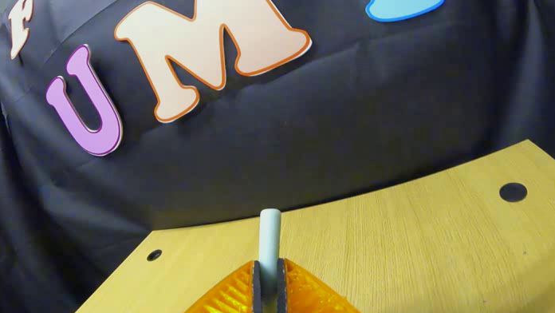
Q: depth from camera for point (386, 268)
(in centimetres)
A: About 31.8 centimetres.
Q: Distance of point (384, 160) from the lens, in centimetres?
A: About 48.6 centimetres.
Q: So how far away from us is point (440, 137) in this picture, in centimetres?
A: About 44.2 centimetres.
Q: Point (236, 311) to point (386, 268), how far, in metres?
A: About 0.314 metres.
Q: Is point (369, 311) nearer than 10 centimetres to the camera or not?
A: No.
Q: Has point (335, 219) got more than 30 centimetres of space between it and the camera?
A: Yes.
